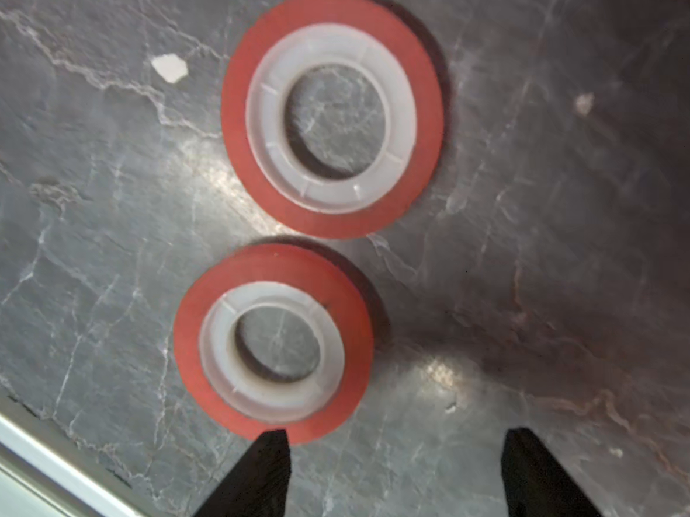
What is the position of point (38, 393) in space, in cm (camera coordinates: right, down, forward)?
(-9.5, 3.9, 13.8)

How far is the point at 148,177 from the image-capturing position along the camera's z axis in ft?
0.363

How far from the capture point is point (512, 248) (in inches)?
3.91

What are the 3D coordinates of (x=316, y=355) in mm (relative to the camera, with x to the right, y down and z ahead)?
(-7, 26, 119)

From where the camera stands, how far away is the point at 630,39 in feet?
0.265

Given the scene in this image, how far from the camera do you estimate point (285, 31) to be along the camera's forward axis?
8.6 centimetres

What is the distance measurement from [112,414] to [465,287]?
11.6cm

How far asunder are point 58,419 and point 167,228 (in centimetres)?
7.4

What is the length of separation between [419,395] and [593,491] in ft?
0.203

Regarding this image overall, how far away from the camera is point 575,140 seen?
8.9cm

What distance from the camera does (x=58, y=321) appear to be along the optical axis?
0.129 meters

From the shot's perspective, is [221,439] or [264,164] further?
[221,439]

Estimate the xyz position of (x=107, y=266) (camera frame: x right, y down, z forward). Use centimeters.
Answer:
(-6.6, 0.2, 12.1)

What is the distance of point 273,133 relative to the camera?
9.7 cm

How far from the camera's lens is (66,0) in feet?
0.329

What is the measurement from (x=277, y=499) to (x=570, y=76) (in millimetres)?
113

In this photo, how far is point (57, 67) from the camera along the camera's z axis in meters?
0.106

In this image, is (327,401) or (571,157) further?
(327,401)

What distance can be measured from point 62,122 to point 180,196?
3.4cm

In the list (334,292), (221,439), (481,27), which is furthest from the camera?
(221,439)

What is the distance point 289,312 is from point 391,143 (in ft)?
0.175

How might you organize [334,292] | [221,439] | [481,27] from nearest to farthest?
[481,27] < [334,292] < [221,439]
